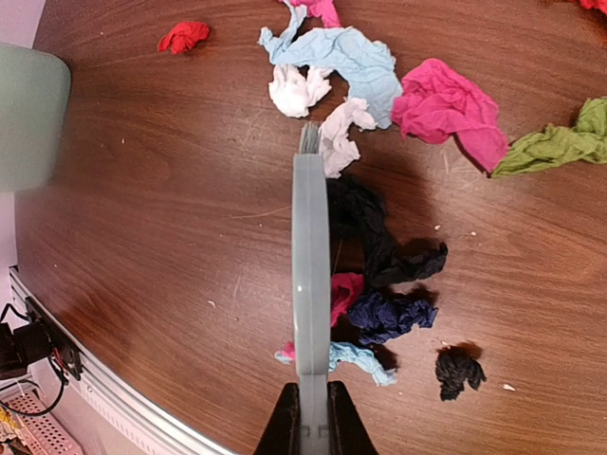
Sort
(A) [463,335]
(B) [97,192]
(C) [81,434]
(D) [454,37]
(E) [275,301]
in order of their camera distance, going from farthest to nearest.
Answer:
1. (C) [81,434]
2. (B) [97,192]
3. (E) [275,301]
4. (A) [463,335]
5. (D) [454,37]

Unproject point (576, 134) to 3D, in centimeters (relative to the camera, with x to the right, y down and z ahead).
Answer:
(14.4, -4.9, 12.6)

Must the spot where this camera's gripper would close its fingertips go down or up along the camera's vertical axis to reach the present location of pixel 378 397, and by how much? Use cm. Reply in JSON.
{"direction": "down", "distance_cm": 7.0}

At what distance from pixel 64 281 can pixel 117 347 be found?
0.135 metres

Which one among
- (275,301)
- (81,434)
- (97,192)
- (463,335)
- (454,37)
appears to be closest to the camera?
(454,37)

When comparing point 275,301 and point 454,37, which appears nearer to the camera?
point 454,37

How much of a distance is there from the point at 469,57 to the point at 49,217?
506mm

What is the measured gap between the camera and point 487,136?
15.1 centimetres

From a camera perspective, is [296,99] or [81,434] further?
[81,434]

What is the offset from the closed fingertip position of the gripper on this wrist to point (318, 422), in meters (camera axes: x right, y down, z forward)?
(0.001, -0.003, -0.019)

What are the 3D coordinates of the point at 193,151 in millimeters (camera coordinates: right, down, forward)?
(-90, -58, 236)

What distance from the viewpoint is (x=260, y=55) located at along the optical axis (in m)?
0.206

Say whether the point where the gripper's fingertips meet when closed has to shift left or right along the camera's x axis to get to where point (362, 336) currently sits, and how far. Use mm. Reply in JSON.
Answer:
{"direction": "right", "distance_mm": 33}

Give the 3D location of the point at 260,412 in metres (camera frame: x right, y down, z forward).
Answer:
(-0.042, 0.165, 0.248)

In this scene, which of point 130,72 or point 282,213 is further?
point 130,72

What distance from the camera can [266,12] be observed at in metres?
0.200

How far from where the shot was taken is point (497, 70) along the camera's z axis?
15.2 cm

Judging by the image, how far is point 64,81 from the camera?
28.9 cm

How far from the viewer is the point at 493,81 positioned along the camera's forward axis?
0.154 m

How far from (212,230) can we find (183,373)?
0.156 meters

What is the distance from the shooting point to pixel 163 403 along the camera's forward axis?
0.989 ft

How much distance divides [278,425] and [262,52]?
0.725ft

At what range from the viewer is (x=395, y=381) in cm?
19.5

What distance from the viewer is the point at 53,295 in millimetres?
379

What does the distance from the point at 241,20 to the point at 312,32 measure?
0.077 meters

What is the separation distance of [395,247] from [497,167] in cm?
7.6

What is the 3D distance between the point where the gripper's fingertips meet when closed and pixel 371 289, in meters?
0.109
